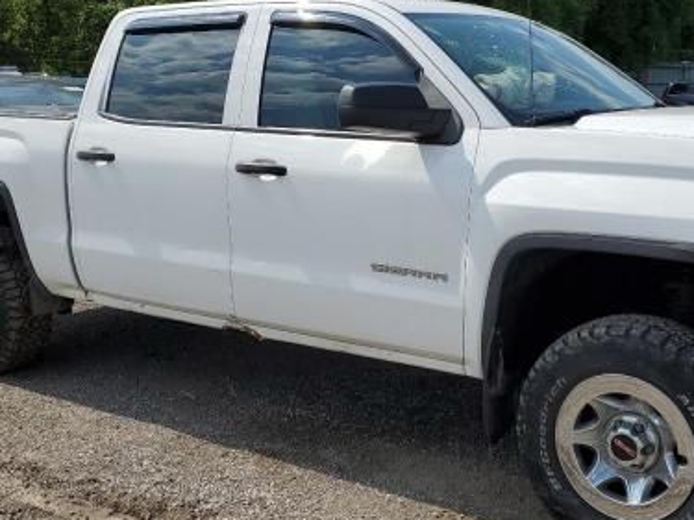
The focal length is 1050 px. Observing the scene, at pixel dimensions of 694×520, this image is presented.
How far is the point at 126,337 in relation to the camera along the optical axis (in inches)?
263

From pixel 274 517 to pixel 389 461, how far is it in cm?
68

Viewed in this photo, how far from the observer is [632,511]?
3478 mm

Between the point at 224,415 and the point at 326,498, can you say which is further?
the point at 224,415

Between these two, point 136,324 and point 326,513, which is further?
point 136,324

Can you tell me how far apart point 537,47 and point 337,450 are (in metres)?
1.99

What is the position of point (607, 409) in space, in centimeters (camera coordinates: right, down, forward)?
(88, 51, 349)

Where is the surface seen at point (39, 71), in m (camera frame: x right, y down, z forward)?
(-9.65, -5.97, 33.98)

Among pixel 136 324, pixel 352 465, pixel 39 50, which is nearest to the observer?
pixel 352 465

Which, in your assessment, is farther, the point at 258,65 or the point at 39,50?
the point at 39,50

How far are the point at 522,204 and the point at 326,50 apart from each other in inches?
49.6

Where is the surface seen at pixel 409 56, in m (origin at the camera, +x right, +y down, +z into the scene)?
(0.25, -0.80, 4.08)

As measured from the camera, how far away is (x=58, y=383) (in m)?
5.79

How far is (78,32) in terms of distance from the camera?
113 ft

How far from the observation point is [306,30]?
4.46m

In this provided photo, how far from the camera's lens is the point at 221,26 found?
4.79 metres

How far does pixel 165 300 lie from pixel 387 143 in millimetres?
1495

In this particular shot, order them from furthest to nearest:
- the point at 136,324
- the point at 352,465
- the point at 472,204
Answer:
the point at 136,324, the point at 352,465, the point at 472,204

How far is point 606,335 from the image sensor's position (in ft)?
11.3

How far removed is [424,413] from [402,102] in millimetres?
1907

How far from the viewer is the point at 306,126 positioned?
4.34 metres

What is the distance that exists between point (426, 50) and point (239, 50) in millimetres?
988

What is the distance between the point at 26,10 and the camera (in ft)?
108
